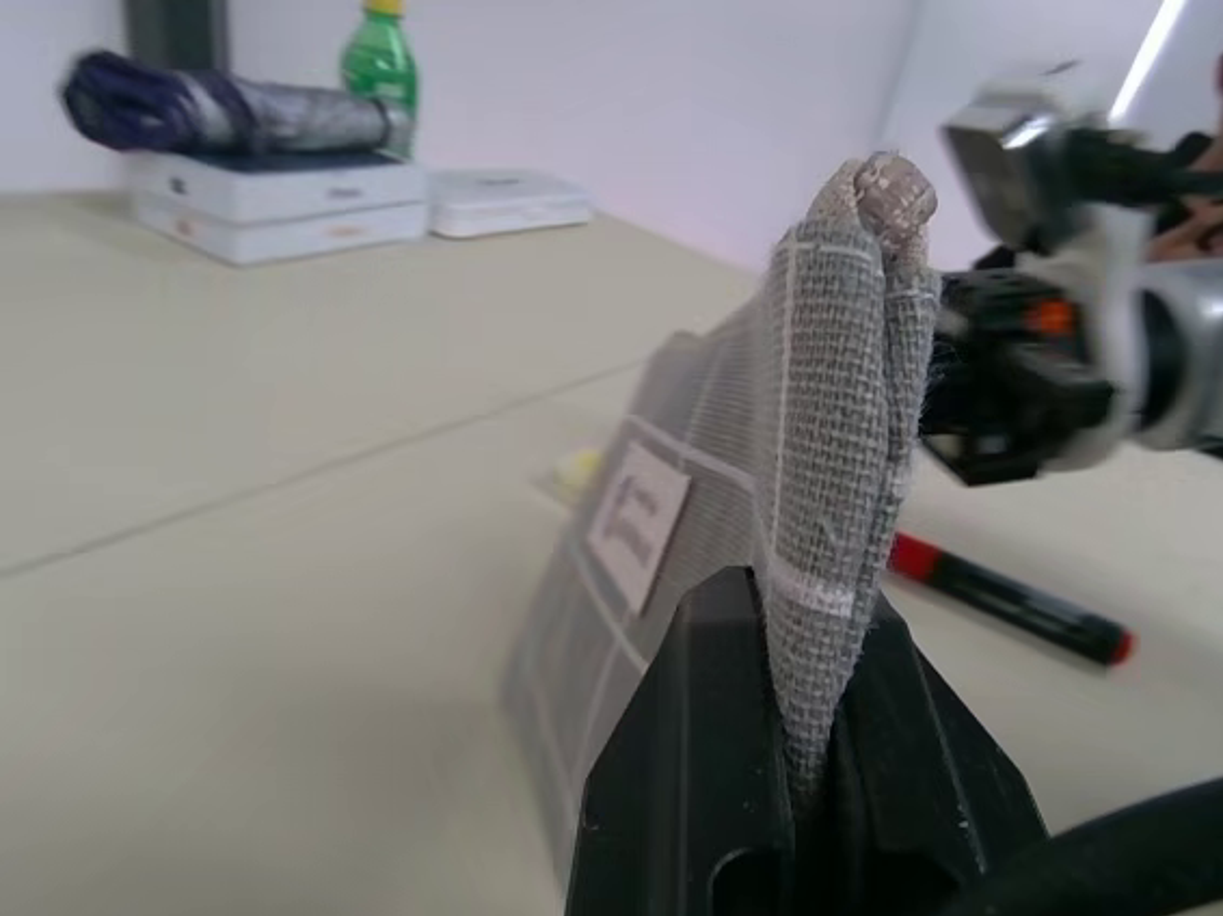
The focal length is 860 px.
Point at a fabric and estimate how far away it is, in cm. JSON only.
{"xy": [126, 106], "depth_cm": 46.5}
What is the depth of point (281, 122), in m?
0.54
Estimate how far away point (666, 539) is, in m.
0.15
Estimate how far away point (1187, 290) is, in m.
0.27
